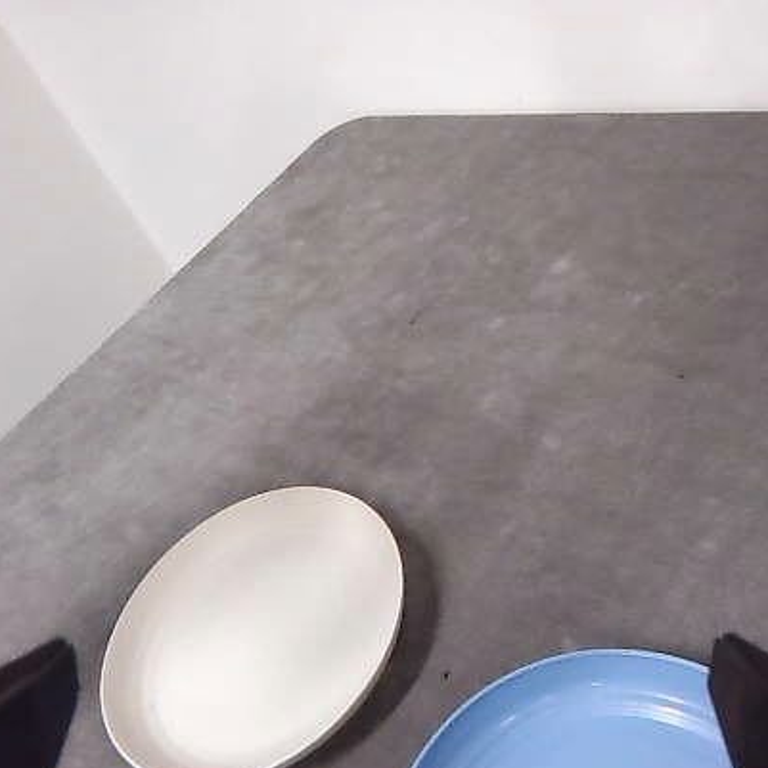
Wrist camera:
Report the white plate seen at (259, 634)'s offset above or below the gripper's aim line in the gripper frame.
223 millimetres down

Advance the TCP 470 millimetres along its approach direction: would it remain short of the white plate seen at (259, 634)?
no

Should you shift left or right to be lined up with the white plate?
left

